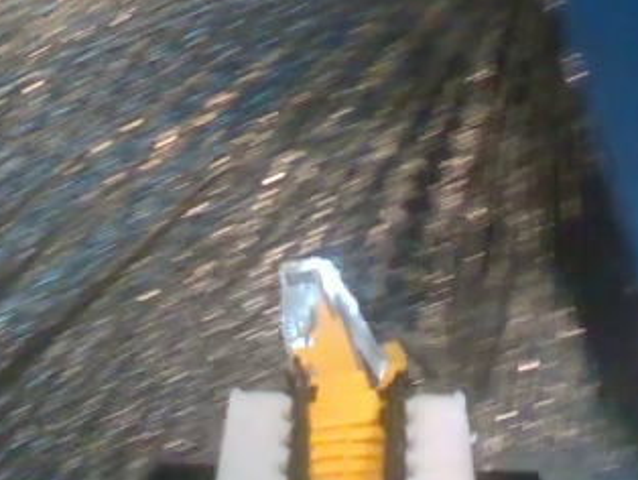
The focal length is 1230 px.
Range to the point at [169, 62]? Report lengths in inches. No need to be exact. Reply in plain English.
The depth of the point at [169, 62] is 15 in.

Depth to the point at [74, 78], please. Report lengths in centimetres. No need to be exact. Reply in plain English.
The camera is separated from the point at [74, 78] by 37 cm.

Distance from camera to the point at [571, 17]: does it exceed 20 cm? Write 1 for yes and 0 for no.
1

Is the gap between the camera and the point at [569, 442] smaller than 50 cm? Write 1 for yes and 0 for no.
1

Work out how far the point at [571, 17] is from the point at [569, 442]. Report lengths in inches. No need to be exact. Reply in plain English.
Going straight from the point at [571, 17] to the point at [569, 442] covers 6 in.

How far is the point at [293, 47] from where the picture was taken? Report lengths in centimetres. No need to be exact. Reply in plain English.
The distance between the lens and the point at [293, 47] is 38 cm.

